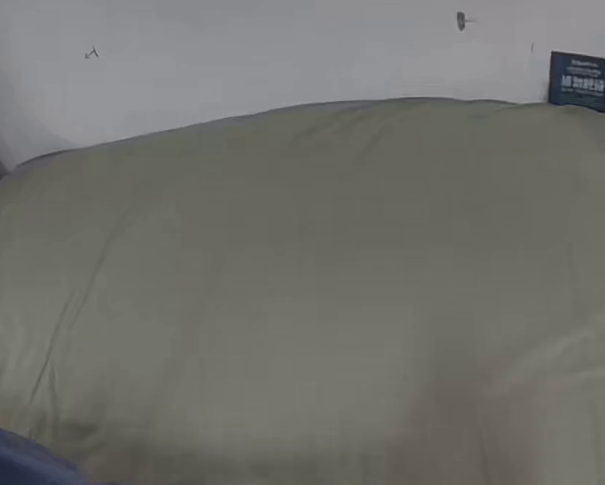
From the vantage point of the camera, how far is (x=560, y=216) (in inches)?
19.20

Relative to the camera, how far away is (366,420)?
1.060 feet

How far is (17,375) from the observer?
0.45 meters

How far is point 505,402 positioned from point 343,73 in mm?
883

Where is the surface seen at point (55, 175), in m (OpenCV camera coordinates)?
(-0.678, -0.215, 1.022)

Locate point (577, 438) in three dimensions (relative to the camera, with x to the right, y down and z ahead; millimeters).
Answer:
(230, 153, 262)

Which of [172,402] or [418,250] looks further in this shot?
[418,250]

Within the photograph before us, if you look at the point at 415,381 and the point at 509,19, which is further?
the point at 509,19

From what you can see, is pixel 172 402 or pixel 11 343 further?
pixel 11 343

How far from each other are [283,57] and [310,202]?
1.843 feet

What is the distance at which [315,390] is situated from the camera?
0.36m

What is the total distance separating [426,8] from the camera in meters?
0.85

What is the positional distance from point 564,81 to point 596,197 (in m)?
0.53

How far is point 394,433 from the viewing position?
0.31 metres

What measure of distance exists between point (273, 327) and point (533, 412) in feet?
0.89

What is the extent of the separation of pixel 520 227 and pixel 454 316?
18.2cm

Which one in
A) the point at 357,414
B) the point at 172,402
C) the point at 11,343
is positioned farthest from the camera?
the point at 11,343

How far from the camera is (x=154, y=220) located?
0.66 m

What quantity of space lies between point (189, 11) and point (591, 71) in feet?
3.27

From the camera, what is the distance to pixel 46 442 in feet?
1.18

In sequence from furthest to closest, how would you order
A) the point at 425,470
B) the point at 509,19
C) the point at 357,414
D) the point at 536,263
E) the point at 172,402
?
the point at 509,19 → the point at 536,263 → the point at 172,402 → the point at 357,414 → the point at 425,470

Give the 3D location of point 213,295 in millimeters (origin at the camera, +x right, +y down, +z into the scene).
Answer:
(-107, 61, 485)

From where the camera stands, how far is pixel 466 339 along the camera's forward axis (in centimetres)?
36.6
